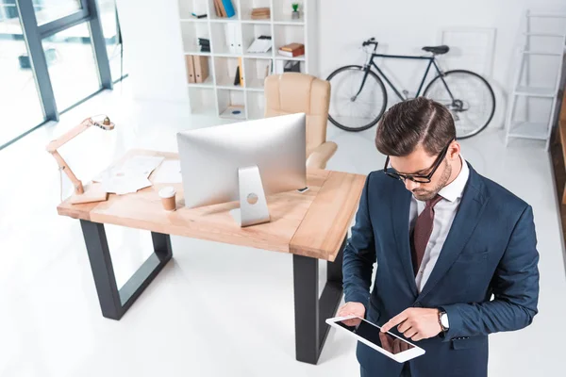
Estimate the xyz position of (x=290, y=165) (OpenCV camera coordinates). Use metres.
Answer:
(0.03, -0.11, 2.73)

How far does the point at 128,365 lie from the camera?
2953mm

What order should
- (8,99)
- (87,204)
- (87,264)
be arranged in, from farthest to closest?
(8,99) → (87,264) → (87,204)

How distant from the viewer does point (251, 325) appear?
3182 mm

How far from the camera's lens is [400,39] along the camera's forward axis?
5305 mm

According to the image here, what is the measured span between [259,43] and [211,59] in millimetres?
525

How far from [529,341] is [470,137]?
260cm

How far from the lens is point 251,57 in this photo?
5672mm

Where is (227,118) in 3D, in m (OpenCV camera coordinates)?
(-0.58, -0.73, 5.96)

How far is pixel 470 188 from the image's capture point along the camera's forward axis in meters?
1.53

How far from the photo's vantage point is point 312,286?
2697mm

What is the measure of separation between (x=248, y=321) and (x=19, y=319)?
52.3 inches

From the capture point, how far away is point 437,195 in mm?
1561

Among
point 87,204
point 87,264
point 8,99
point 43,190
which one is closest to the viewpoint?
point 87,204

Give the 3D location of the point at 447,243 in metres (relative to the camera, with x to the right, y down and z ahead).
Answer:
(0.44, 0.15, 1.54)

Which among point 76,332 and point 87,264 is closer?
point 76,332

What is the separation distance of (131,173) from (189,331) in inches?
36.6

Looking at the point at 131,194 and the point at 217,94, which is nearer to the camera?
the point at 131,194

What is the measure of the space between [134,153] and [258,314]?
122 cm

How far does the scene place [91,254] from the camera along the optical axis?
3.06 meters

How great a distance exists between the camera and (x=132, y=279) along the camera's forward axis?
3484mm

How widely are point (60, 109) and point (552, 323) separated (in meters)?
5.29

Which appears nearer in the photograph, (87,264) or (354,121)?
(87,264)
